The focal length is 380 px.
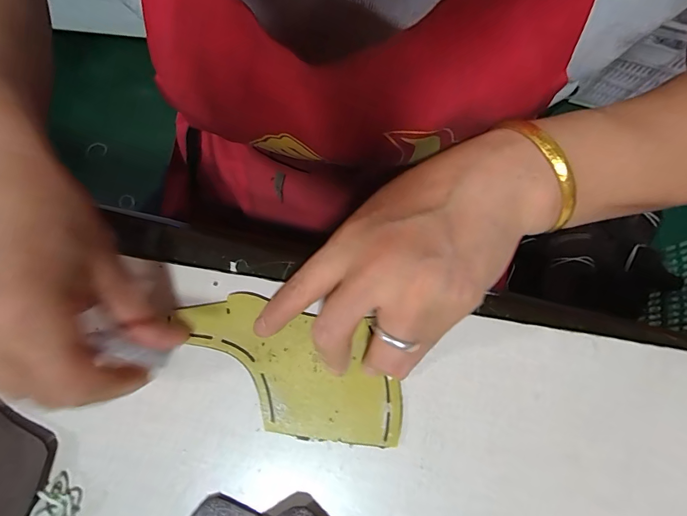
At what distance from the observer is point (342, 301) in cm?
18.2

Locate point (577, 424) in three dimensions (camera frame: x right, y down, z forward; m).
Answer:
(0.140, 0.100, 0.233)

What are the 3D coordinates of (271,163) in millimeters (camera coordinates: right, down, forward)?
(-61, -78, 318)

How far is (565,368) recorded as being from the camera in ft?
0.786

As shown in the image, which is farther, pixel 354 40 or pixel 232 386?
pixel 232 386

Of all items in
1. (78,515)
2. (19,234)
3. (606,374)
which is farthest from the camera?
(606,374)

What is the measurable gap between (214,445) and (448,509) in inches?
5.46

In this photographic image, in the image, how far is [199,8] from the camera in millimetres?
158

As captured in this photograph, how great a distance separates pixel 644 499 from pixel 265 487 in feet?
0.712

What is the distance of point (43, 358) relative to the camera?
0.150 metres

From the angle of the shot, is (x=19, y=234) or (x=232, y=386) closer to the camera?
(x=19, y=234)

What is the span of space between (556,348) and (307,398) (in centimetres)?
15.6

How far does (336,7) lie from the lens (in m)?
0.173

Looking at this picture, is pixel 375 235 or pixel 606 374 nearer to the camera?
pixel 375 235

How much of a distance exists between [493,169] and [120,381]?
0.206 meters

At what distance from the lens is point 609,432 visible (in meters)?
0.232

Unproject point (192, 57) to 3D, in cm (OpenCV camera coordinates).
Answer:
(-7.2, -9.6, 18.1)

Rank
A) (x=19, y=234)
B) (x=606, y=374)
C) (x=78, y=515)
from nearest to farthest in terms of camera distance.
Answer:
(x=19, y=234) < (x=78, y=515) < (x=606, y=374)

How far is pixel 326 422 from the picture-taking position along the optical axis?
0.723 feet

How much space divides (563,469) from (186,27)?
304 millimetres

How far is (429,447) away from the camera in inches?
8.78

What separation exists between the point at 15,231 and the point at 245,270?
11.9cm

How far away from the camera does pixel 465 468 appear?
22.2 centimetres
